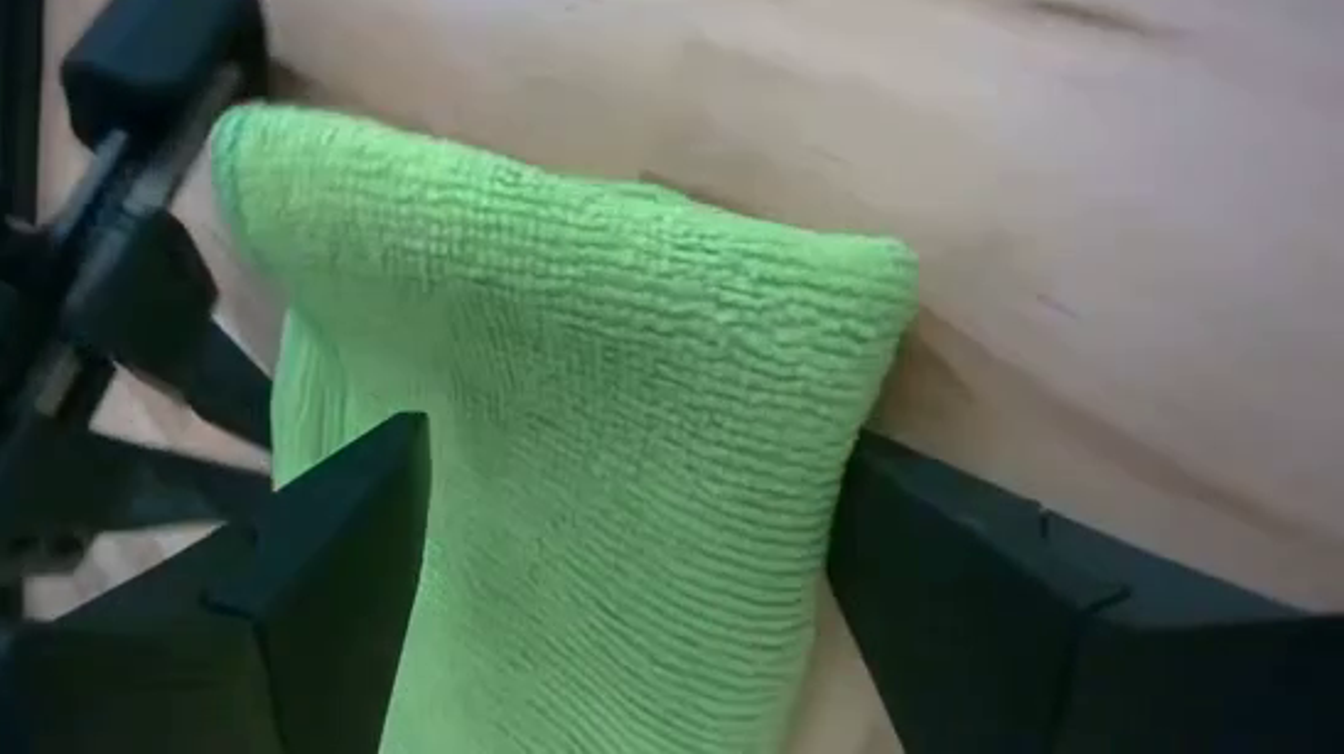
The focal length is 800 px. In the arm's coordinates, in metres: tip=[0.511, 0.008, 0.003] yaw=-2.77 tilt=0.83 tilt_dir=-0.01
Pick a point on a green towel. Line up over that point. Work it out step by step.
Green towel: pixel (632, 340)
Where the gripper would land: (638, 445)
Error right in the image ≈ 0.004 m
Error up in the image ≈ 0.015 m
Image right, in the arm's axes = (cos(yaw), sin(yaw)) = (cos(-2.77), sin(-2.77)) = (-0.932, -0.363)
Image up, in the arm's axes = (-sin(yaw), cos(yaw)) = (0.363, -0.932)
Move = error right · image right + error up · image up = 0.004 · (-0.932, -0.363) + 0.015 · (0.363, -0.932) = (0.002, -0.015) m
New position = tip + move = (0.511, 0.008) + (0.002, -0.015) = (0.513, -0.007) m
Length of the move = √(0.002² + (-0.015)²) = 0.015 m
Lined up before moving (within 0.02 m)? 0.015 < 0.02, so yes
